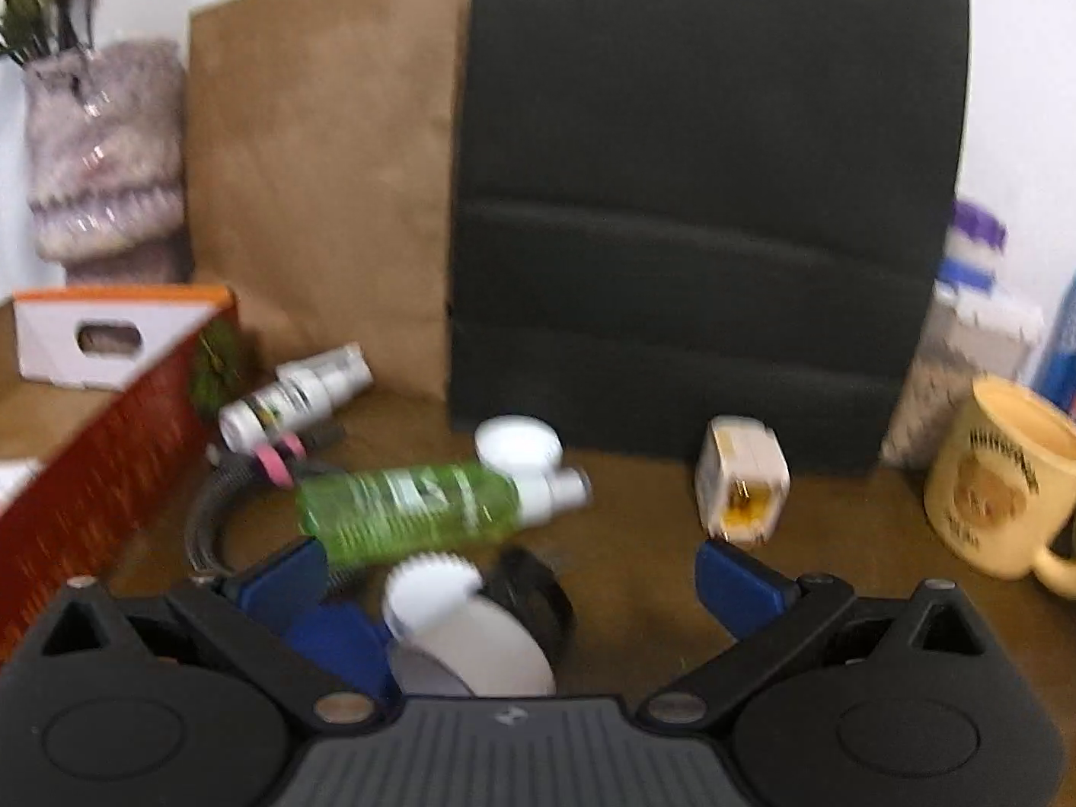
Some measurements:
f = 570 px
gripper aperture needed for the green bottle near (382, 516)? Use a full sentence. In reality, the green bottle near (382, 516) is 3.5 centimeters wide.
distance the brown paper bag near (323, 83) and the yellow mug near (996, 519)
Use a full sentence. The real-world distance between the brown paper bag near (323, 83) and the yellow mug near (996, 519) is approximately 46.2 centimeters.
How far is the yellow mug near (996, 519) from where the picture was taken? Use a full sentence. The yellow mug near (996, 519) is at a depth of 21.9 centimeters.
Could you estimate how far the cardboard box near (116, 451) is from the camera? Use a full sentence. Measured from the camera, the cardboard box near (116, 451) is 20.3 centimeters away.
